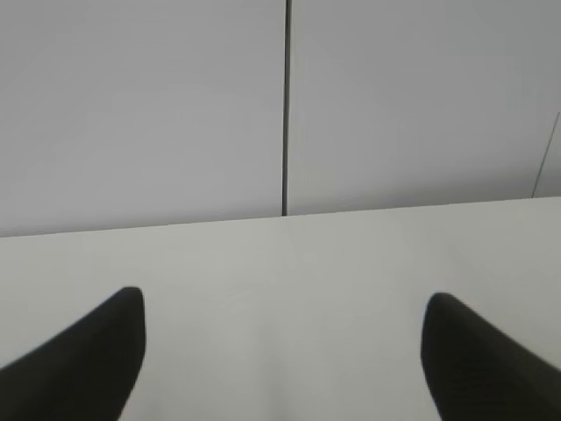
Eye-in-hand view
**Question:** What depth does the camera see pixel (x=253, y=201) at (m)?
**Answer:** 0.568 meters.

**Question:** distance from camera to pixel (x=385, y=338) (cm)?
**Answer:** 38.4 centimeters.

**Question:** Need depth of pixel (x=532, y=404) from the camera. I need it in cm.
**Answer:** 7.3 centimeters.

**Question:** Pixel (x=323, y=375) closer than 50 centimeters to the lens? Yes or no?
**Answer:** Yes.

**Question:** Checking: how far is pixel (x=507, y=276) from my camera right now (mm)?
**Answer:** 462 millimeters.

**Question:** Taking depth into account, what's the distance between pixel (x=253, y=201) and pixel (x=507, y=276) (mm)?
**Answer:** 307 millimeters.

